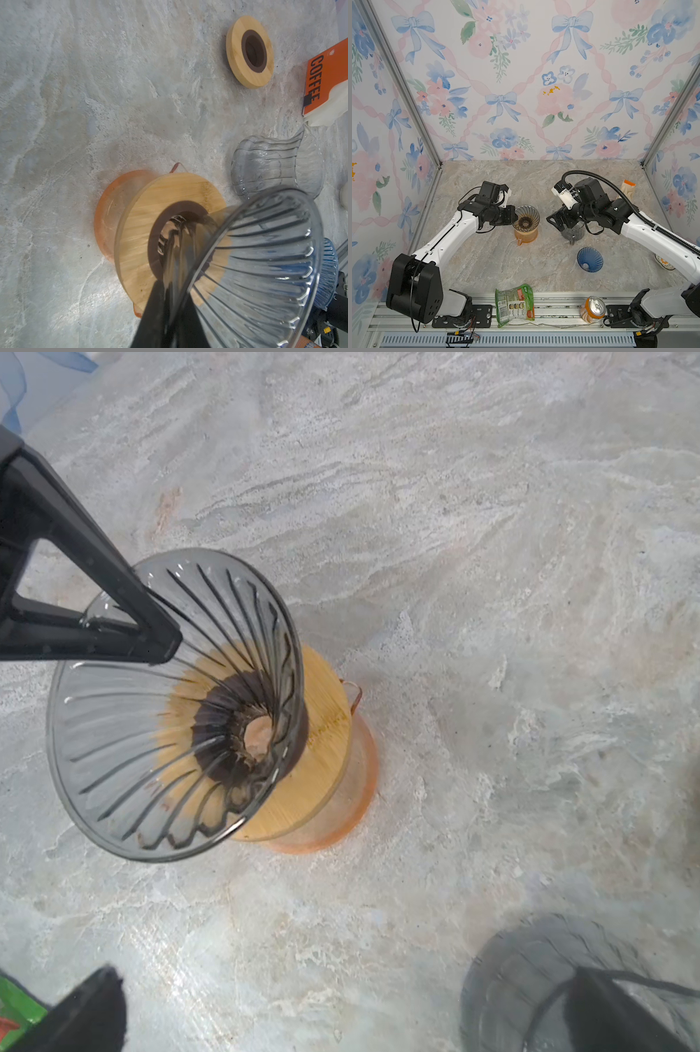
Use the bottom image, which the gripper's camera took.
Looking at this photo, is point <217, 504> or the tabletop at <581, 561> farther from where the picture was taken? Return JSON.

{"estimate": "point <217, 504>"}

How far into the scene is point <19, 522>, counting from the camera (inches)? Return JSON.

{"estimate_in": 6.0}

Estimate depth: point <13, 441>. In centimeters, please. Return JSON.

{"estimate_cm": 15.8}

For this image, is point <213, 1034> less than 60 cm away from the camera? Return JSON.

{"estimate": true}

